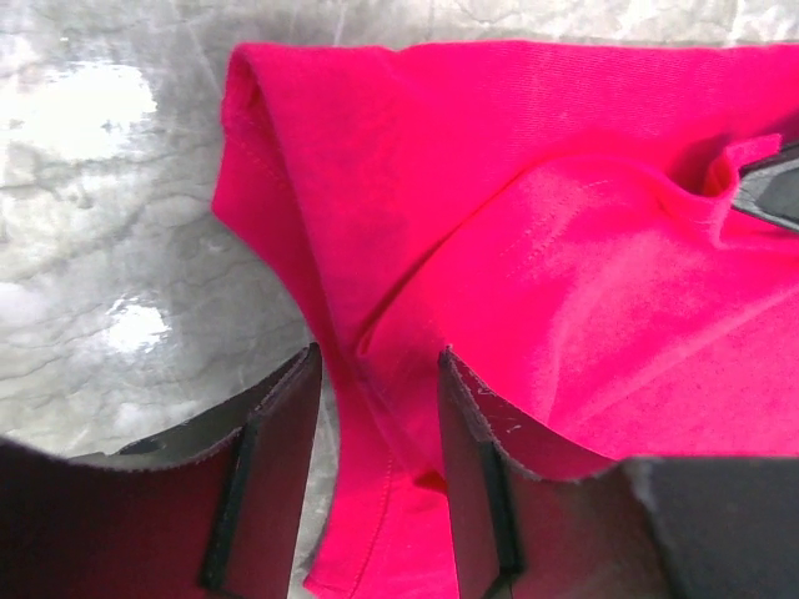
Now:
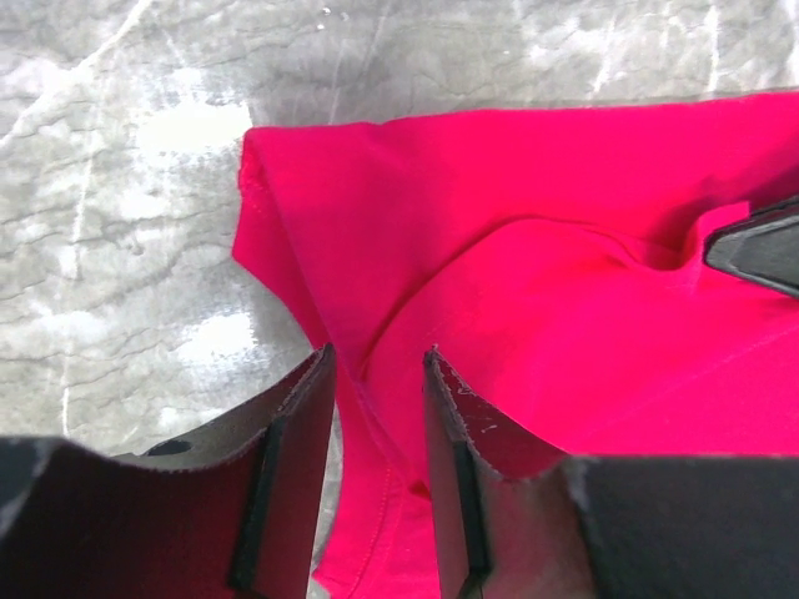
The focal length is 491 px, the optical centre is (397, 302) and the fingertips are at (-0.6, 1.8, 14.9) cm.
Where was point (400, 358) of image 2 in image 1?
[410, 332]
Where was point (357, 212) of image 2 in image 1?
[374, 156]
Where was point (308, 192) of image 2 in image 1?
[318, 127]
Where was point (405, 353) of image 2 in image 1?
[415, 326]
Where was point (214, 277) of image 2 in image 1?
[186, 238]
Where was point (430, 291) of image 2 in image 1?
[449, 254]
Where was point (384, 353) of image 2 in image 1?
[392, 326]
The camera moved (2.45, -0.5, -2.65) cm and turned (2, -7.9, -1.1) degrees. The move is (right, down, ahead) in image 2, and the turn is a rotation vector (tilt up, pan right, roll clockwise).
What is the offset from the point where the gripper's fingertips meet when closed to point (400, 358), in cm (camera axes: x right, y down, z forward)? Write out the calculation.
Same point in image 1: (410, 332)
Lens distortion: small
Corrected for the turn = (410, 332) rotated by (-2, 7.9, 1.1) degrees = (478, 351)
Disparity in x = 478 − 400 = 78 px
Pixels from centre = 478 − 397 = 81 px
Depth = (focal length × move right − pixels from centre × move ahead) / disparity = (491 × 2.45 − 81 × (-2.65)) / 78 = (1202.95 − (-214.65)) / 78 = 1417.6 / 78 = 18.2 cm
Right of the camera = (x − centre x) × depth / focal length = (400 − 397) × 18.2 / 491 = 0.1 cm
Down from the camera = (y − centre y) × depth / focal length = (358 − 302) × 18.2 / 491 = 2.1 cm
Offset = (right, down, depth) − fingertips = (0.1, 2.1, 18.2) − (-0.6, 1.8, 14.9) = (0.7, 0.3, 3.3) cm
If I closed now, would that point be between the fingertips? no
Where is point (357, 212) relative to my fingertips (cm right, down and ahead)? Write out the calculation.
Same point in image 1: (374, 156)
Lens distortion: small
Corrected for the turn = (374, 156) rotated by (-2, 7.9, 1.1) degrees = (444, 174)
Disparity in x = 444 − 357 = 87 px
Pixels from centre = 444 − 397 = 47 px
Depth = (focal length × move right − pixels from centre × move ahead) / disparity = (491 × 2.45 − 47 × (-2.65)) / 87 = (1202.95 − (-124.55)) / 87 = 1327.5 / 87 = 15.3 cm
Right of the camera = (x − centre x) × depth / focal length = (357 − 397) × 15.3 / 491 = -1.2 cm
Down from the camera = (y − centre y) × depth / focal length = (212 − 302) × 15.3 / 491 = -2.8 cm
Offset = (right, down, depth) − fingertips = (-1.2, -2.8, 15.3) − (-0.6, 1.8, 14.9) = (-0.6, -4.6, 0.4) cm
If I closed now, would that point be between the fingertips? no
